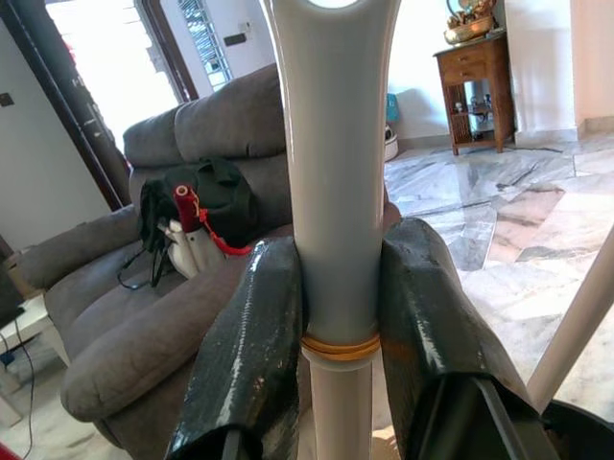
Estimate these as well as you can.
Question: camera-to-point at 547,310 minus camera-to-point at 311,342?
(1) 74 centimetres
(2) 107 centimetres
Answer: 2

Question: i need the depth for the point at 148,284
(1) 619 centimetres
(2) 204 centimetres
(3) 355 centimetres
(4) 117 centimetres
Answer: 4

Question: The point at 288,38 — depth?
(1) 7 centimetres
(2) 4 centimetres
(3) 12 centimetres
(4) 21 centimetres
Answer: 1

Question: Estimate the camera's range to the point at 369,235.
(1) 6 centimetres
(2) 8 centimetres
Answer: 2

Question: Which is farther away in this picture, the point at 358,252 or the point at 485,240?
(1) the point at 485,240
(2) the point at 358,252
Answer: 1

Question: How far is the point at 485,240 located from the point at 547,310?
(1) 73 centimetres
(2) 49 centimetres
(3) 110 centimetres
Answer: 2

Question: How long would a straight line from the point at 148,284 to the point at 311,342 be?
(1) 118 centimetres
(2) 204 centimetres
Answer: 1

